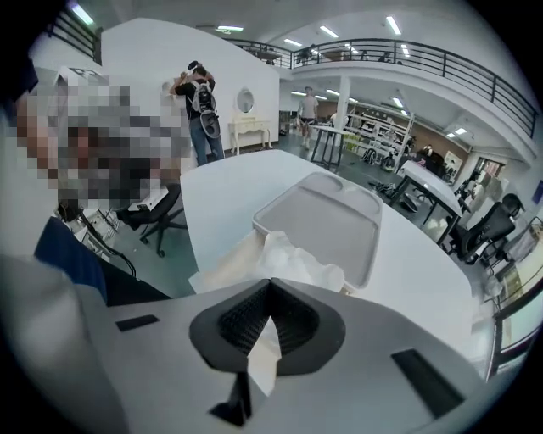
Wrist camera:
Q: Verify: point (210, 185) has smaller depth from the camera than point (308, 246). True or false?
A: false
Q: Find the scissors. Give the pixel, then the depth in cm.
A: scissors not visible
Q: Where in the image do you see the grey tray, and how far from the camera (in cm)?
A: (326, 222), 20 cm
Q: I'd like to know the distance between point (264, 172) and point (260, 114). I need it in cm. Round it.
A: 352
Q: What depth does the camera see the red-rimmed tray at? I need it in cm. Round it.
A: not found
